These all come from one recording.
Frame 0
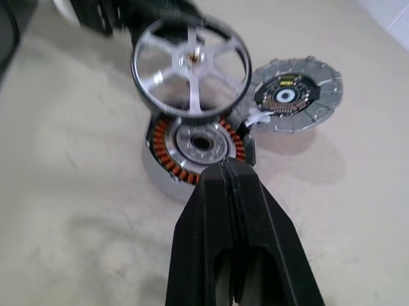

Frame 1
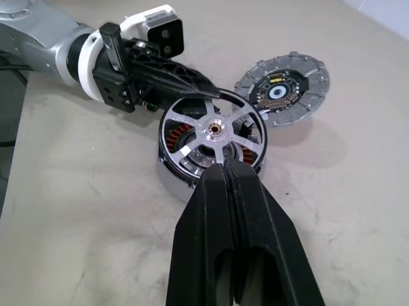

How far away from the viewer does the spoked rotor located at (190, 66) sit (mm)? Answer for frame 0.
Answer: Looks like 185 mm.
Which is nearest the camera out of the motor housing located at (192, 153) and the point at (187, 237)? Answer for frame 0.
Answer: The point at (187, 237) sits closer.
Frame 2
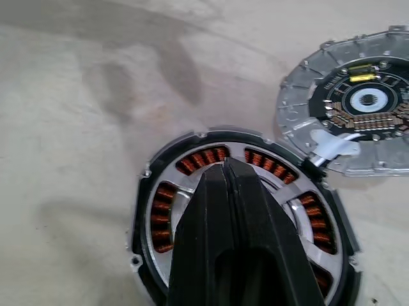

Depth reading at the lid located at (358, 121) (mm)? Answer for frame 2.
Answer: That's 127 mm.
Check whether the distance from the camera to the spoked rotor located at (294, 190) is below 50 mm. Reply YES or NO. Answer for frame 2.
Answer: NO
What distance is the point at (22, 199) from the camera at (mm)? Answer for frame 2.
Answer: About 116 mm from the camera.
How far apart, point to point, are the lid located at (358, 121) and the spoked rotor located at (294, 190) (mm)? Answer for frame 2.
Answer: Estimated: 51 mm.
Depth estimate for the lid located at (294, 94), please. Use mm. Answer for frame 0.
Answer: That's 224 mm.
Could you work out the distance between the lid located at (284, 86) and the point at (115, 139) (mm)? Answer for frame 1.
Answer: Best guess: 169 mm.
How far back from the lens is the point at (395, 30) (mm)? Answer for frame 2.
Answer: Estimated at 131 mm.
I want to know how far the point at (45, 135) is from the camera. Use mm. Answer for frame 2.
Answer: Roughly 140 mm.
